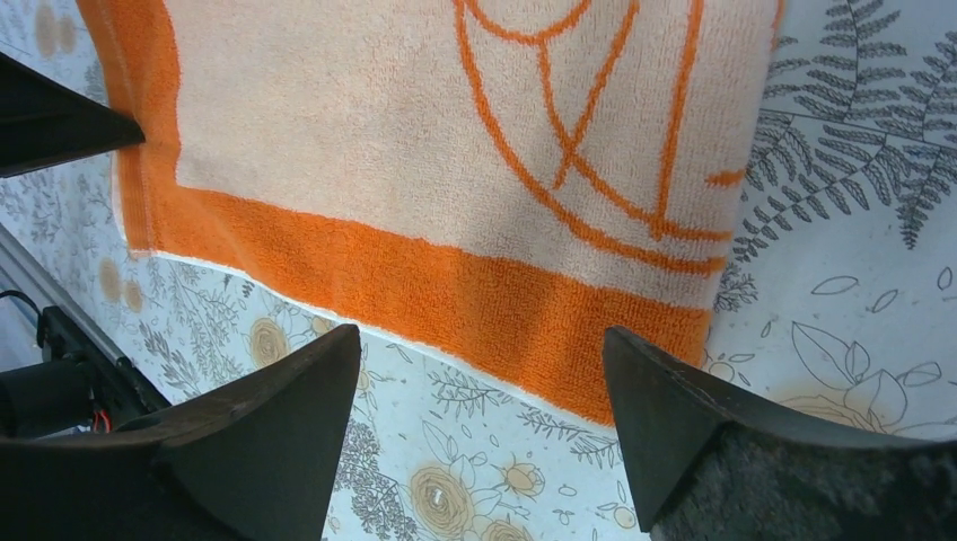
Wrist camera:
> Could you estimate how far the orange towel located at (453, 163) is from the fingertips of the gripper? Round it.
8cm.
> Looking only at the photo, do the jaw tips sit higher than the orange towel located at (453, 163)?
No.
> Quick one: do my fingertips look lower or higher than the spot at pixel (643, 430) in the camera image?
Higher.
